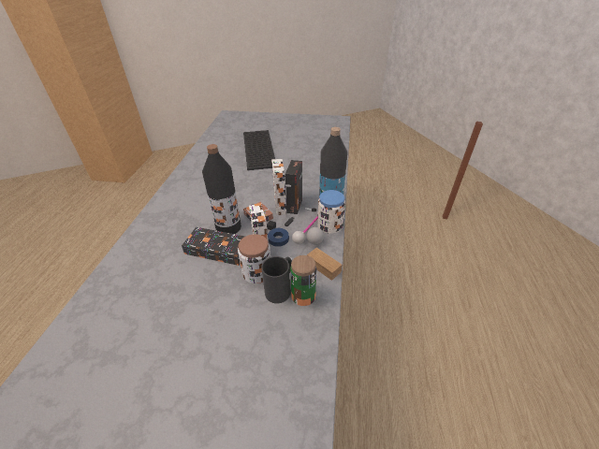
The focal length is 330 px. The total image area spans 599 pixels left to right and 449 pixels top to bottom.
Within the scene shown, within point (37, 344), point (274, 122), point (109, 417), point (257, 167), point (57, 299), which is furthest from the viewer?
point (57, 299)

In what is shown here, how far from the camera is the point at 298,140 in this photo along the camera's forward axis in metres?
1.635

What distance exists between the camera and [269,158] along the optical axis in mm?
1478

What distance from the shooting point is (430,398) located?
5.098 ft

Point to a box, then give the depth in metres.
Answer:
(294, 186), 1.119 metres

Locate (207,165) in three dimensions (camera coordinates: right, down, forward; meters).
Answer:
(-0.270, -0.174, 0.961)

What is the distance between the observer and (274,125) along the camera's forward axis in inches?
69.66

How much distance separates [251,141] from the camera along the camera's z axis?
1.597 meters

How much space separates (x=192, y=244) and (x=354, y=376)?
3.621 ft

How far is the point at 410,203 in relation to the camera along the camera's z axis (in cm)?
269.1

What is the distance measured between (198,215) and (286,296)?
19.71 inches

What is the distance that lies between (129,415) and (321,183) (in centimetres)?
82.3

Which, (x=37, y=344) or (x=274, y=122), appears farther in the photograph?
(x=274, y=122)

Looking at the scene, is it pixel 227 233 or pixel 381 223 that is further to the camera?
pixel 381 223

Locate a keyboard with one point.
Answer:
[258, 150]

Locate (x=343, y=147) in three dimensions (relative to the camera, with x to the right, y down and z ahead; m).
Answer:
(0.138, -0.246, 1.044)

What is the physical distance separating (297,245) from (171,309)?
16.48 inches

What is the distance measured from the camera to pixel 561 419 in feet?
4.852

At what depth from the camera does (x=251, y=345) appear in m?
0.813
